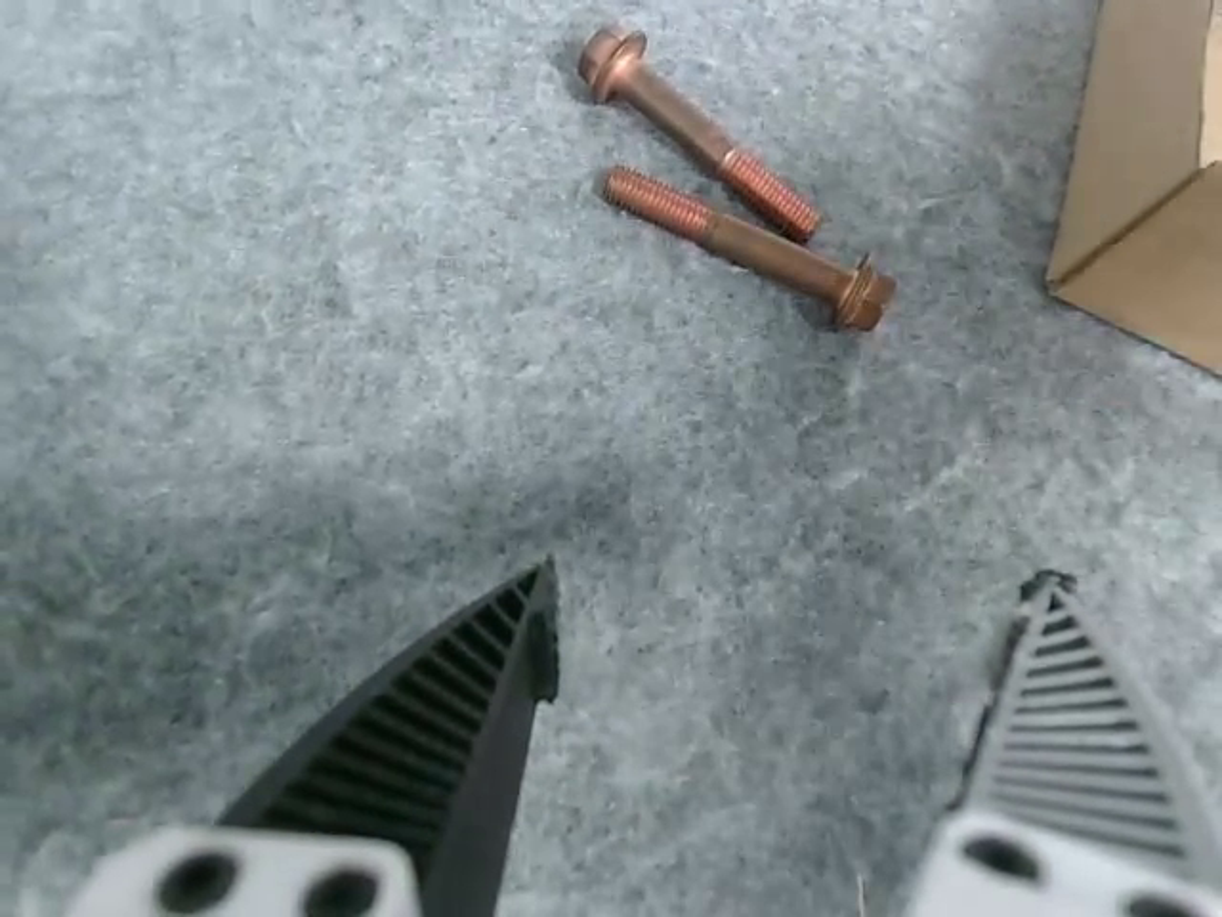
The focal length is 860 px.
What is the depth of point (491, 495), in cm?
18.3
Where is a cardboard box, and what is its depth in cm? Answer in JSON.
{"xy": [1138, 239], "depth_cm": 20.7}
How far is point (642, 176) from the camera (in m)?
0.214
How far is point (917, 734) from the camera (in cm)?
18.2
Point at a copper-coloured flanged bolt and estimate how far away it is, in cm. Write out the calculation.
Location: (613, 67)
Opposite edges: (591, 38), (774, 225)
Size in the image = √((774 − 591)² + (225 − 38)²) = 262 px
Real size ≈ 6.6 cm
Distance from the camera = focal length × real size ÷ size in the image = 860 × 6.6 ÷ 262 = 21.7 cm
